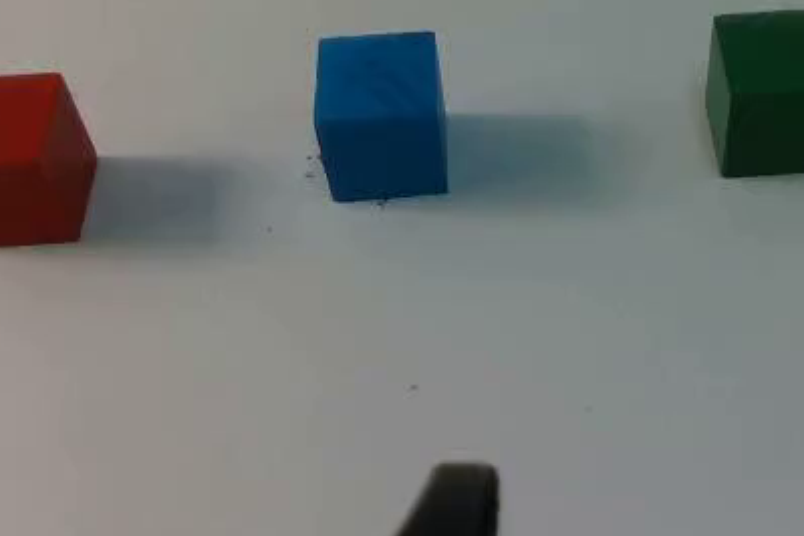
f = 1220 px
Operator: how wide would u say the blue cube is
[centimetres] Tell me briefly.
Robot: Side to side, the width of the blue cube is about 5.0 centimetres.
